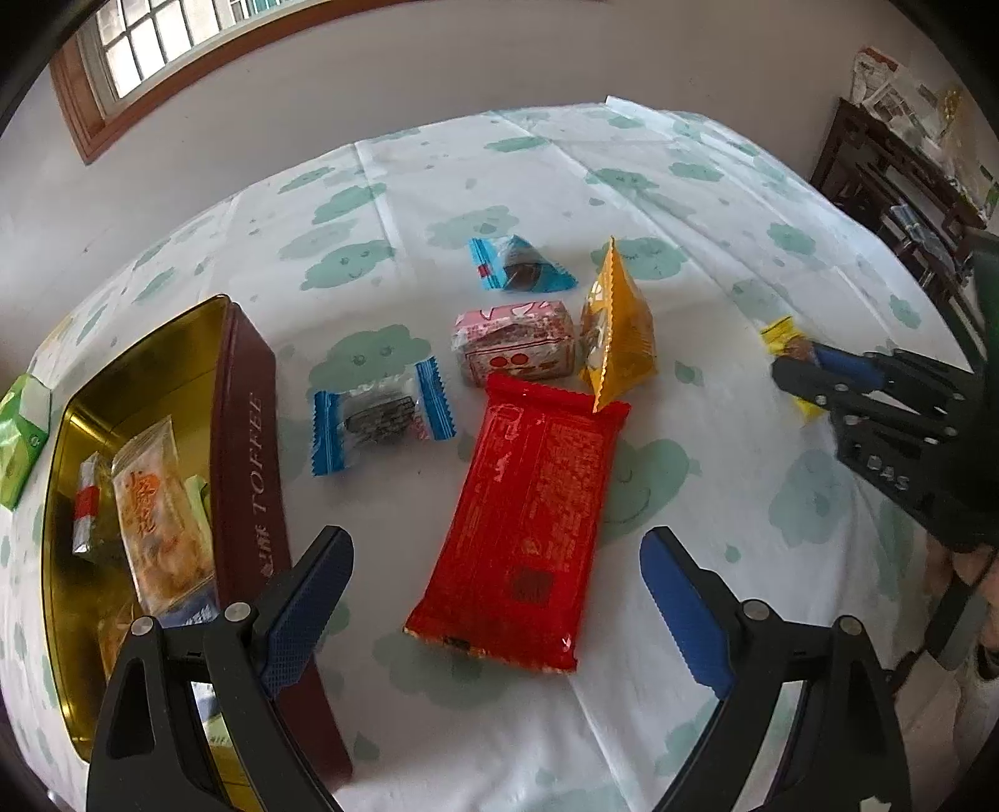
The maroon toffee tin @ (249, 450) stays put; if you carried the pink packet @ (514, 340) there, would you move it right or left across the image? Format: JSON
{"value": "left"}
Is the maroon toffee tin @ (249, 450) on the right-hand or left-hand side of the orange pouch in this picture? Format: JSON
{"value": "left"}
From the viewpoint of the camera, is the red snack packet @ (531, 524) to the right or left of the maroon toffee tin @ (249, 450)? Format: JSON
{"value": "right"}
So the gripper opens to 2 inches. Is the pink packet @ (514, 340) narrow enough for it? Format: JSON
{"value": true}
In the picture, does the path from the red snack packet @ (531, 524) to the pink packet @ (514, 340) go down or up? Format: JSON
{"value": "up"}
